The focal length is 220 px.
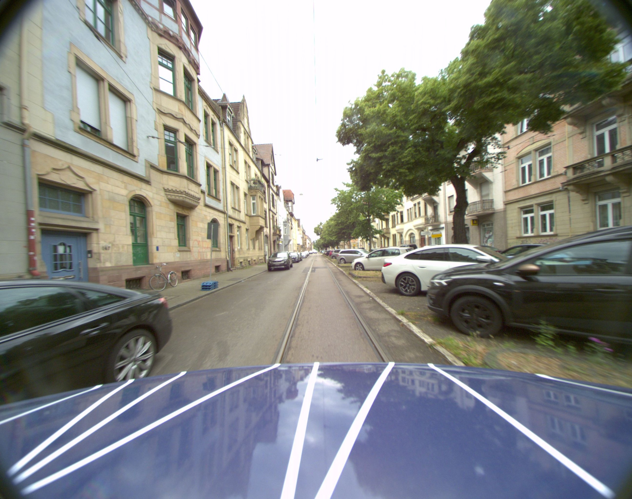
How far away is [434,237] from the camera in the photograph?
937 inches

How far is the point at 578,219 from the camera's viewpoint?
12.5m

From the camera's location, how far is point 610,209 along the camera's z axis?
11.3 meters

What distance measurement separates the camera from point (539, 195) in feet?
48.3

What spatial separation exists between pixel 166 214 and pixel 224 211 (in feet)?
21.6

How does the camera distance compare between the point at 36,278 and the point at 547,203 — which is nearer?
the point at 36,278

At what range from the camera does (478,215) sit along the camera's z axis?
65.4 feet

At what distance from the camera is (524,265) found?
11.1 feet

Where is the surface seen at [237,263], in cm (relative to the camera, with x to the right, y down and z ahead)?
(-690, 95, 1911)

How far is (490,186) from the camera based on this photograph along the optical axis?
1857 centimetres

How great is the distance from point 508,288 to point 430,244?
94.1 ft

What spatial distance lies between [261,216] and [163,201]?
14308 mm

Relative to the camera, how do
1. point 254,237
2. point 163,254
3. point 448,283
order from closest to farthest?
point 448,283 < point 163,254 < point 254,237

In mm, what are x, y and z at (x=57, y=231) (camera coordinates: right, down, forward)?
(-7072, -552, 6046)

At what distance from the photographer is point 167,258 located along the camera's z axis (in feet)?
34.1

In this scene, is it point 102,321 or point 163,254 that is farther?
point 163,254

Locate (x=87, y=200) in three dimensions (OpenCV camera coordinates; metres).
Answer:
(-7.21, -1.61, 6.96)

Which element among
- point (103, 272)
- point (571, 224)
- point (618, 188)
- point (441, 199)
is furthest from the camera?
point (441, 199)

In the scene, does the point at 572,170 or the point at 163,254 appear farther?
the point at 572,170

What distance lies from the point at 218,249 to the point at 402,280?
1367 cm

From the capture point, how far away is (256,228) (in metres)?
23.5

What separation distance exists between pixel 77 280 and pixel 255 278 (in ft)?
27.7

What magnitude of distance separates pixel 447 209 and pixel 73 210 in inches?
1151
